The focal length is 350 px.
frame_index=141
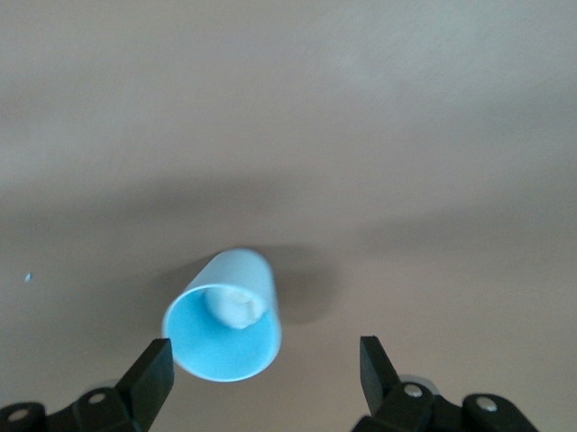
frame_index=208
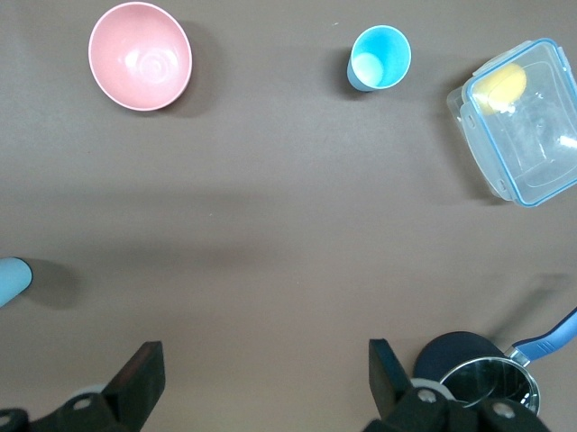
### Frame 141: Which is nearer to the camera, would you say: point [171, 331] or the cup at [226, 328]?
Point [171, 331].

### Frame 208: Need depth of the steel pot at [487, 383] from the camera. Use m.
0.581m.

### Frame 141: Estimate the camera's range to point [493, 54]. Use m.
0.250m.

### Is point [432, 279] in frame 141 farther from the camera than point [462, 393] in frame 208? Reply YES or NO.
NO.

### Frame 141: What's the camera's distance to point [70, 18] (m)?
0.251m.

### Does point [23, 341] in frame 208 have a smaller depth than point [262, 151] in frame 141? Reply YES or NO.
NO.

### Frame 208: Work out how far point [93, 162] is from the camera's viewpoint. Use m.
0.527m.

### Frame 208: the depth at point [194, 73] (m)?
0.508m.

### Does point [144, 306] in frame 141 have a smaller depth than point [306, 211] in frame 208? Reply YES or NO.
YES.

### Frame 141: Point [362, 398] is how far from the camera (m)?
0.335m.

